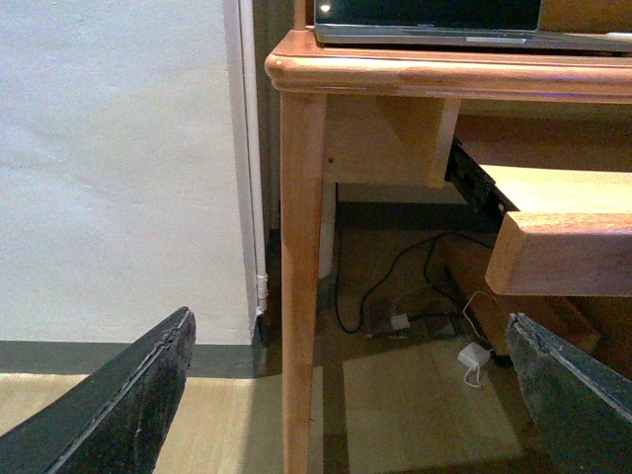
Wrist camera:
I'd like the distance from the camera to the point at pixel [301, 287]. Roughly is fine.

About 43 cm.

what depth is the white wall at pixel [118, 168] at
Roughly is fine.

That's 67 cm.

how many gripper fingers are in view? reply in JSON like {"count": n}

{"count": 2}

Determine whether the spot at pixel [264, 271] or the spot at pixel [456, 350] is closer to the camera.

The spot at pixel [264, 271] is the nearer one.

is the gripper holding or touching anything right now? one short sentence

No, the gripper is empty and isn't touching anything.

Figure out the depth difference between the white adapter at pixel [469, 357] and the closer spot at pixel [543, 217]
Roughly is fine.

It's 72 cm deeper.

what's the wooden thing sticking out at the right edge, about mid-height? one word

drawer

